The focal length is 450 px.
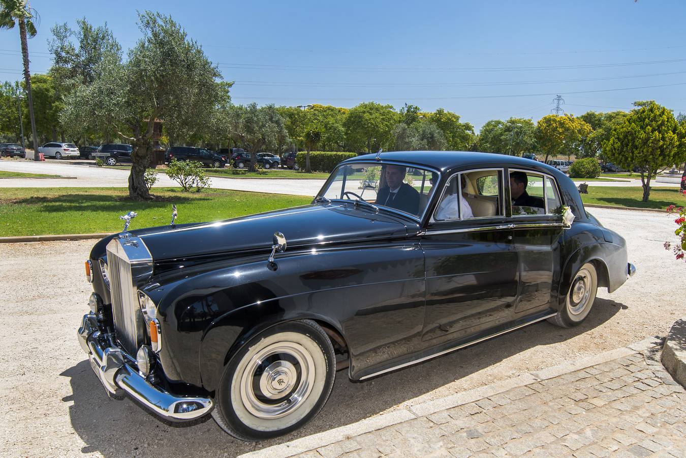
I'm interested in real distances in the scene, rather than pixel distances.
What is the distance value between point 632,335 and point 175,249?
4.71m

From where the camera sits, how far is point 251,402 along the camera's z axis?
9.17ft

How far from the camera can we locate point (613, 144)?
19.8m

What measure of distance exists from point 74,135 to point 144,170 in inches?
103

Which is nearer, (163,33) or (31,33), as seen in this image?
(163,33)

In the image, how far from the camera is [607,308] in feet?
18.6

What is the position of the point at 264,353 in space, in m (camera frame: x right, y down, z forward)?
(-0.48, 0.76, 2.77)

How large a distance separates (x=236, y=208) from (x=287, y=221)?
10.3 metres

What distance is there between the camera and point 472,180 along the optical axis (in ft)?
13.1

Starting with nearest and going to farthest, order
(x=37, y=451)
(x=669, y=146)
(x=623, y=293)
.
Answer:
(x=37, y=451) → (x=623, y=293) → (x=669, y=146)

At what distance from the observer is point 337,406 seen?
341 centimetres

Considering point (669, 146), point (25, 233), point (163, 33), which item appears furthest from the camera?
point (669, 146)

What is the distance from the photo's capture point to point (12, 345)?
13.6 ft

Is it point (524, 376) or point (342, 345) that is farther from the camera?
point (524, 376)

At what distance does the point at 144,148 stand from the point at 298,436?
1380cm

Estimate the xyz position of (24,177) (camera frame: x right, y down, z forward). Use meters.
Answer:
(-15.88, -2.57, 22.61)

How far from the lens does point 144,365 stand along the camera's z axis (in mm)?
2658

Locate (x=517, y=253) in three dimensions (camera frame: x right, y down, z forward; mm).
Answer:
(1544, 214, 4027)

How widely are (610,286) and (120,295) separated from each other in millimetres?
5026

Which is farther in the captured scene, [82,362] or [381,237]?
[82,362]

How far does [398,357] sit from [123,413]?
6.54 feet

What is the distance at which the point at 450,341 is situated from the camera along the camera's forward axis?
367cm

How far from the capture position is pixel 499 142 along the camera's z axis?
6562 centimetres
